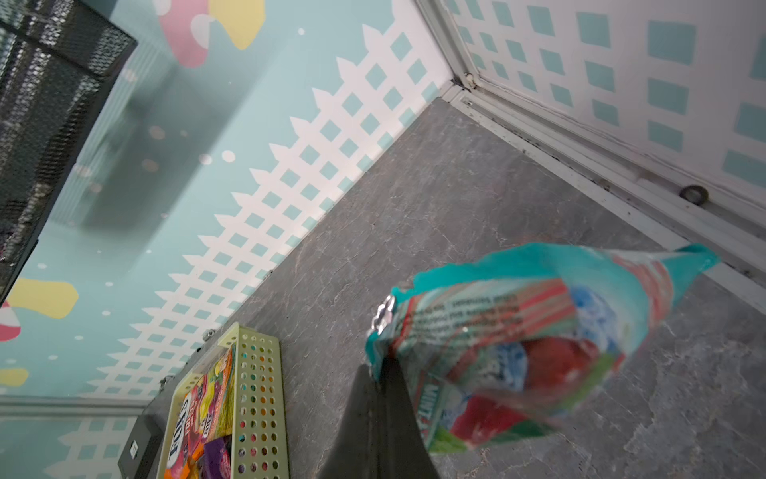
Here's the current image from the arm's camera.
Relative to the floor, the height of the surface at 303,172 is 3.0 in.
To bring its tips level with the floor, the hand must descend 7.9 in.
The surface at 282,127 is 6.1 in above the floor.
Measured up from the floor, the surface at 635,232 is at 0.0 in.
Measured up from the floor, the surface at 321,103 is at 5.1 in.
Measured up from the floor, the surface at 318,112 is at 4.9 in.
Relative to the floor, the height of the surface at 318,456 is 0.0 in.
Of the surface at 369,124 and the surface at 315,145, the surface at 369,124 is lower.
